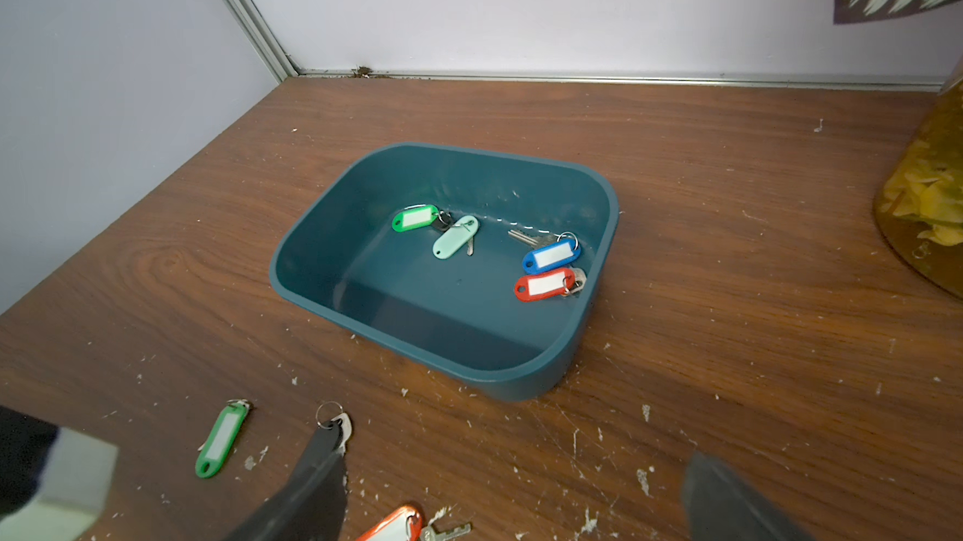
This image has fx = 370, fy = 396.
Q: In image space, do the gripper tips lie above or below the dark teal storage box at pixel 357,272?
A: In the picture, the gripper tips are below the dark teal storage box at pixel 357,272.
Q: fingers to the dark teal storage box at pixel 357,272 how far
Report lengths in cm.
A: Close to 29.8 cm.
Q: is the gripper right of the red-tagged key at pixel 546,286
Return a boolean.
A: False
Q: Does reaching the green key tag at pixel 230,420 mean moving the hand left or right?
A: Left, judging by the image.
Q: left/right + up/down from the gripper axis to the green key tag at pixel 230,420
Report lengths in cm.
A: In the gripper frame, pointing the fingers straight at the green key tag at pixel 230,420 calls for a shift of 21.5 cm to the left and 14.2 cm down.
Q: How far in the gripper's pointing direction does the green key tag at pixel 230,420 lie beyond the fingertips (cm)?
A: Roughly 14.7 cm.
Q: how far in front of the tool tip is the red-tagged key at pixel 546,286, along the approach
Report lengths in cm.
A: Approx. 19.4 cm.
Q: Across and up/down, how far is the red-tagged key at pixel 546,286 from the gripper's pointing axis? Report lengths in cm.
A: To line the gripper up with the red-tagged key at pixel 546,286 in its own frame, it should move 3.7 cm to the right and 5.3 cm down.
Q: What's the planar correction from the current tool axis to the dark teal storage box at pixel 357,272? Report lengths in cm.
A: It's 13.8 cm to the left and 7.3 cm down.
